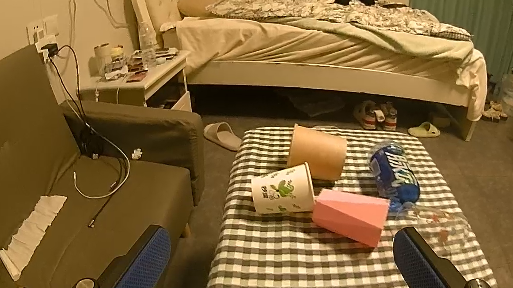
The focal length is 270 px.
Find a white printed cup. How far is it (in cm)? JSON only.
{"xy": [285, 190], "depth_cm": 35.2}
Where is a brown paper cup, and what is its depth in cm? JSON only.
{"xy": [321, 150], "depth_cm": 40.7}
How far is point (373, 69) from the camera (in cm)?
135.0
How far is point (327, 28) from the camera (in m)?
1.289
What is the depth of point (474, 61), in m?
1.230
